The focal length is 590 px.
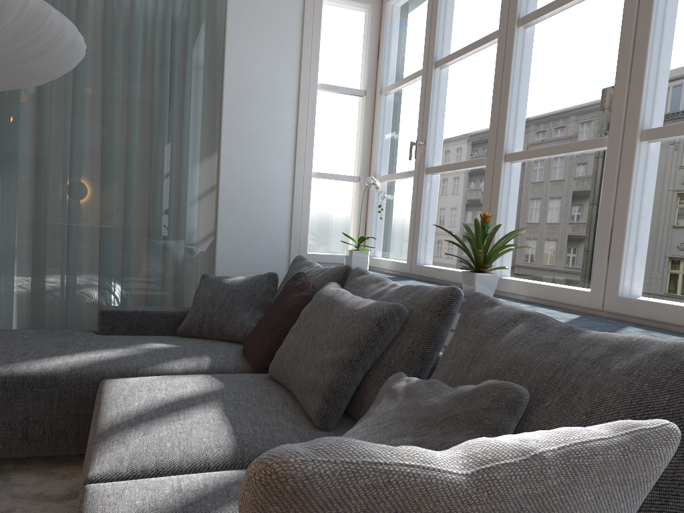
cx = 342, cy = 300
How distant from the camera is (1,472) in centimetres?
228

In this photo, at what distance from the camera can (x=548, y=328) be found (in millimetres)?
1297

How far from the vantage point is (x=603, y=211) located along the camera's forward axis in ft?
6.23

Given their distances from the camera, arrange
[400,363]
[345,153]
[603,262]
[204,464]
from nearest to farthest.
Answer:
[204,464], [400,363], [603,262], [345,153]

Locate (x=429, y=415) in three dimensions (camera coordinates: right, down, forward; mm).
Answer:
(182, 238, 1230)

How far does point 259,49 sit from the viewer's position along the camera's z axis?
135 inches

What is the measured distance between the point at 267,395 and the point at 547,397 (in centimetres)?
114

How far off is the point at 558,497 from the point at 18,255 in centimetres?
325

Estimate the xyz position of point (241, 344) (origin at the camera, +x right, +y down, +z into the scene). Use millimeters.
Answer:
(-496, 214, 2915)

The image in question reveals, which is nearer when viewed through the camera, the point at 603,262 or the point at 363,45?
the point at 603,262

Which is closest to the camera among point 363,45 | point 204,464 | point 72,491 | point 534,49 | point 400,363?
point 204,464

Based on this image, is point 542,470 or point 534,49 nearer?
point 542,470

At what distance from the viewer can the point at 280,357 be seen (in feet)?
7.20

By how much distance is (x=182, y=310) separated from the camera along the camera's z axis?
10.3 ft

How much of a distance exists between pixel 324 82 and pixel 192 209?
28.4 meters

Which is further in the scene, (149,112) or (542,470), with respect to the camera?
(149,112)

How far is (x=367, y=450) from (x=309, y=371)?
4.53ft

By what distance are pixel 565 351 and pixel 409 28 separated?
27881mm

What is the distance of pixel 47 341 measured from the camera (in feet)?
8.73

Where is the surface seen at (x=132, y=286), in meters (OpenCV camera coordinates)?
(-1.19, -0.08, 3.37)

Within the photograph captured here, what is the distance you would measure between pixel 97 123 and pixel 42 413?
1.70m

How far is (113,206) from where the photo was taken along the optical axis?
3282 millimetres

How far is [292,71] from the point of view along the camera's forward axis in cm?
352
